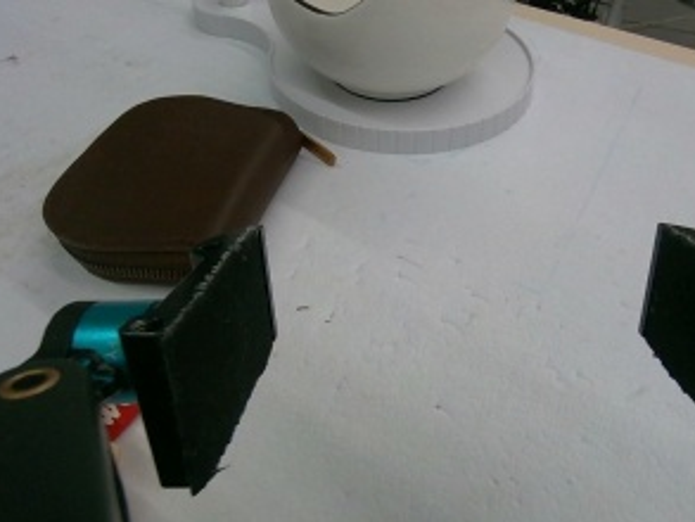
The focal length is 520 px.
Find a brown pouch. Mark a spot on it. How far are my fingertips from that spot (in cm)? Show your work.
Where the fingertips would meet: pixel (457, 314), depth ≈ 11.2 cm
Brown pouch: pixel (174, 179), depth ≈ 22.1 cm
Forward = object depth - fingertip depth = 22.1 - 11.2 = 10.9 cm
Right of the fingertips ≈ -11.3 cm
Down from the fingertips ≈ -5.2 cm
Straight-line distance = sqrt(forward^2 + right^2 + down^2) = sqrt(10.9^2 + (-11.3)^2 + (-5.2)^2) = 16.5 cm
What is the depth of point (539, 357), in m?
0.20
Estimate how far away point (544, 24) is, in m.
0.40
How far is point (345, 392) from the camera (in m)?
0.19
